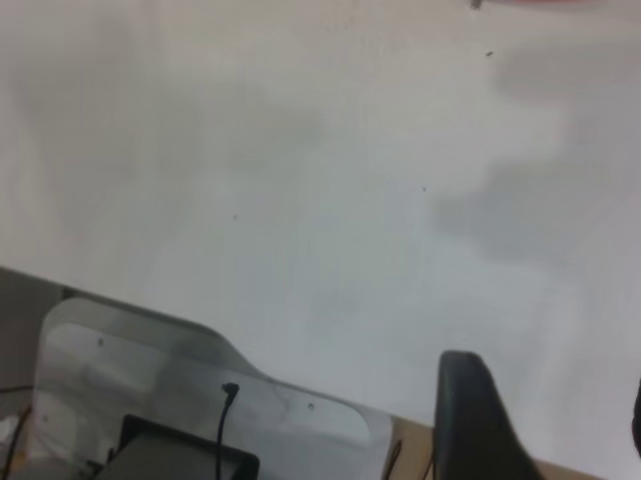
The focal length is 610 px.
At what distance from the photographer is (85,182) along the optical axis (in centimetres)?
43.0

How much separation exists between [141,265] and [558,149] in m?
0.285

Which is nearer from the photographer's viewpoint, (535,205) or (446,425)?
(446,425)

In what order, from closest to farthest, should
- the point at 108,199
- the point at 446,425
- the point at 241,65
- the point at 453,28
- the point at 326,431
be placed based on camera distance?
the point at 446,425, the point at 453,28, the point at 241,65, the point at 108,199, the point at 326,431

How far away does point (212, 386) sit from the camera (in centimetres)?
77.0

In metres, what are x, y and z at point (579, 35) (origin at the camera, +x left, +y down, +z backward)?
(-0.144, -0.115, -0.336)

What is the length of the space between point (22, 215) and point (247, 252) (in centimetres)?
17.3

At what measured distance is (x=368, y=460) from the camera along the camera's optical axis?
2.383 feet

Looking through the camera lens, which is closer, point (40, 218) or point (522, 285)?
point (522, 285)

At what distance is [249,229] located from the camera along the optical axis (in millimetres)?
411

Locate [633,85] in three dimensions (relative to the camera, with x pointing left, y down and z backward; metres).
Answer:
(-0.174, -0.088, -0.337)

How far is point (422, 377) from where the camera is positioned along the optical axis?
40.9cm

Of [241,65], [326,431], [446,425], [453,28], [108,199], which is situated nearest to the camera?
[446,425]

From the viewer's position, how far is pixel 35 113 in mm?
426

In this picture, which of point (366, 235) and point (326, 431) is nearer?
point (366, 235)

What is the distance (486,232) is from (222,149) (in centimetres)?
17.7

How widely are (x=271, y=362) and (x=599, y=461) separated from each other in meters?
0.223

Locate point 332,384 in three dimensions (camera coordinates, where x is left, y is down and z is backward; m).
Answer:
(-0.012, 0.098, -0.425)

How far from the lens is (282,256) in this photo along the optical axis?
410 mm

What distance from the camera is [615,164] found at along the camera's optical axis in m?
0.350

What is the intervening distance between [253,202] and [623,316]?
0.240m

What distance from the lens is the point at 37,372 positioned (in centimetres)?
84.2

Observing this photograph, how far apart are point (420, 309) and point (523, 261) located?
0.071 m
